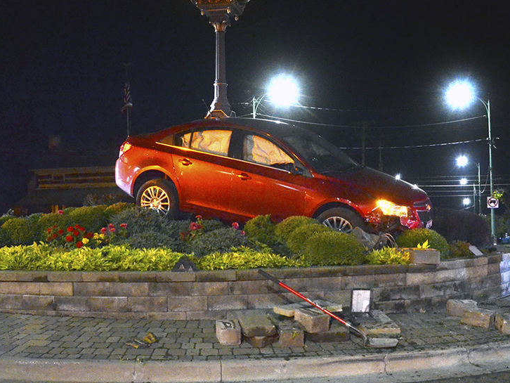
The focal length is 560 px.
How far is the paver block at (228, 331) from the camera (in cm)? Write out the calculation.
Endpoints: (228, 319), (228, 346)
True size ≈ 27.8 cm
Apparent size = 346 - 319 = 27 px
Depth = focal length × true size / apparent size = 560 × 27.8 / 27 = 576.6 cm
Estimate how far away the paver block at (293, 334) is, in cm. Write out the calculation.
Endpoints: (290, 321), (290, 348)
True size ≈ 27.6 cm
Apparent size = 348 - 321 = 27 px
Depth = focal length × true size / apparent size = 560 × 27.6 / 27 = 572.4 cm
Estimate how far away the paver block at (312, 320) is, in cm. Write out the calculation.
Endpoints: (294, 319), (330, 319)
True size ≈ 38.9 cm
Apparent size = 330 - 294 = 36 px
Depth = focal length × true size / apparent size = 560 × 38.9 / 36 = 605.1 cm
